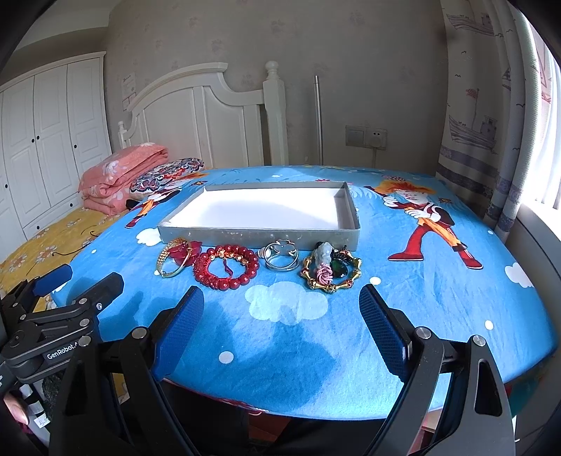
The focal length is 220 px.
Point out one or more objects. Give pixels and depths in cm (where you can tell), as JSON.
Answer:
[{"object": "red bead bracelet", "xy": [226, 268]}, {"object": "curtain", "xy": [491, 123]}, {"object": "gold bangle", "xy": [174, 261]}, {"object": "empty grey box", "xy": [258, 239], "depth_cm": 27.8}, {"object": "jade pendant", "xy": [338, 269], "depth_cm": 23.5}]

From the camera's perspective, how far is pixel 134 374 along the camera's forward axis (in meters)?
0.045

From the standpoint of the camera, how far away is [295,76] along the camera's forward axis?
0.779 m

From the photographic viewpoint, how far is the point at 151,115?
3.770 ft

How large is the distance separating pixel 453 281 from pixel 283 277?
0.208m

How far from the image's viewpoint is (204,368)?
0.147 metres

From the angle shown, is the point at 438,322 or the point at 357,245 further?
the point at 357,245

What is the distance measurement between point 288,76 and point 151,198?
0.769 meters

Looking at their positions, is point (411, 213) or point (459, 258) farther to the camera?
point (411, 213)

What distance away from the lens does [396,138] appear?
74.6 cm

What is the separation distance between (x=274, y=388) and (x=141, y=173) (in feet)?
4.370

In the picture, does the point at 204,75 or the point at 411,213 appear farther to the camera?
the point at 204,75

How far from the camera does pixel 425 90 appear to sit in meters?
0.585

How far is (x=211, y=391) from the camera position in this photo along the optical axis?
0.423ft

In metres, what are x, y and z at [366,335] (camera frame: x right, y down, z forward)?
(0.074, 0.091, 0.164)

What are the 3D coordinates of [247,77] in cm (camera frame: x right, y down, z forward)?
(-17.2, -75.7, 85.7)

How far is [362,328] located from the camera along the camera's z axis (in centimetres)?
17.1

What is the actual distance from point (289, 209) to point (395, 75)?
0.775 metres
